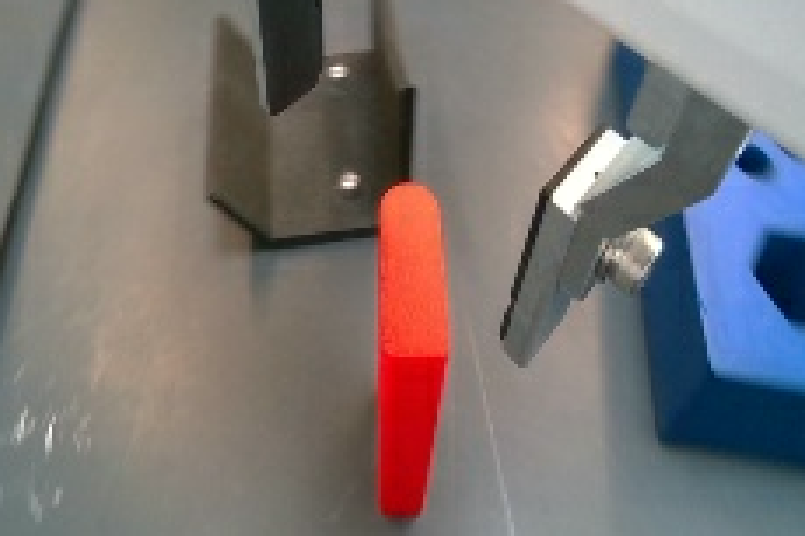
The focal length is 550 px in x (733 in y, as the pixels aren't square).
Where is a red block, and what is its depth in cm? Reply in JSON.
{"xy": [411, 348], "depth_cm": 15.9}
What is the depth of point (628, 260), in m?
0.118
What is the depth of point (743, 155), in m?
0.273
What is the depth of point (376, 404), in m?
0.265
